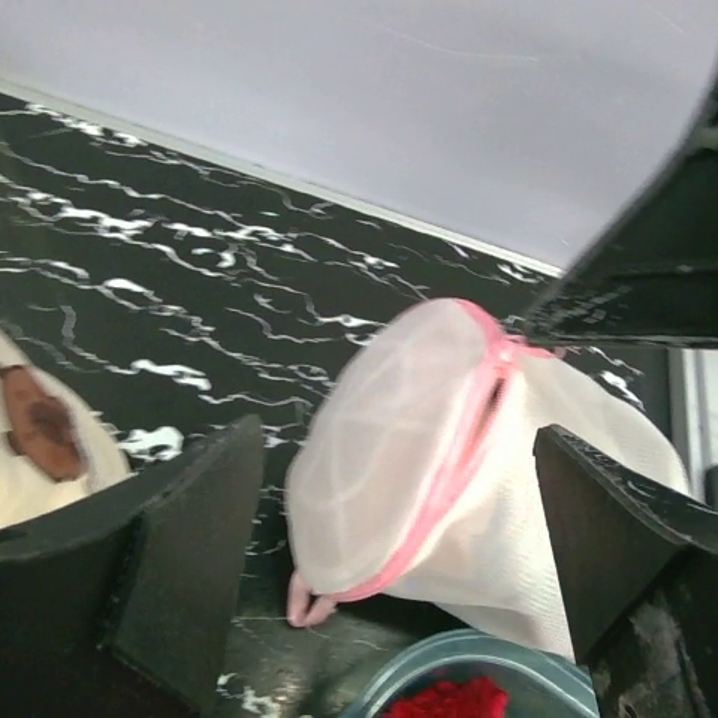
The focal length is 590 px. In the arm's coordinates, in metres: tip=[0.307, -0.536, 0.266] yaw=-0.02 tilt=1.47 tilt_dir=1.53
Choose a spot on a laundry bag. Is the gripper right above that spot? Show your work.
Laundry bag: pixel (415, 501)
Where the gripper would land: (335, 572)
Error right in the picture ≈ 0.023 m
Error up in the picture ≈ 0.014 m
Picture right, in the arm's axes = (cos(yaw), sin(yaw)) = (cos(-0.02), sin(-0.02)) = (1.000, -0.020)
Picture up, in the arm's axes = (-sin(yaw), cos(yaw)) = (0.020, 1.000)
Move = error right * picture right + error up * picture up = 0.023 * (1.000, -0.020) + 0.014 * (0.020, 1.000) = (0.023, 0.014) m
New position = tip + move = (0.307, -0.536) + (0.023, 0.014) = (0.330, -0.522) m
Length of the move = sqrt(0.023^2 + 0.014^2) = 0.027 m
Lined up (within 0.02 m)? 0.027 >= 0.02, so no
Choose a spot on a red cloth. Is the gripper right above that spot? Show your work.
Red cloth: pixel (464, 696)
Where the gripper would land: (335, 572)
Error right in the picture ≈ 0.075 m
Error up in the picture ≈ -0.042 m
Picture right, in the arm's axes = (cos(yaw), sin(yaw)) = (cos(-0.02), sin(-0.02)) = (1.000, -0.020)
Picture up, in the arm's axes = (-sin(yaw), cos(yaw)) = (0.020, 1.000)
Move = error right * picture right + error up * picture up = 0.075 * (1.000, -0.020) + (-0.042) * (0.020, 1.000) = (0.074, -0.044) m
New position = tip + move = (0.307, -0.536) + (0.074, -0.044) = (0.381, -0.580) m
Length of the move = sqrt(0.074^2 + (-0.044)^2) = 0.086 m
Lined up (within 0.02 m)? 0.086 >= 0.02, so no
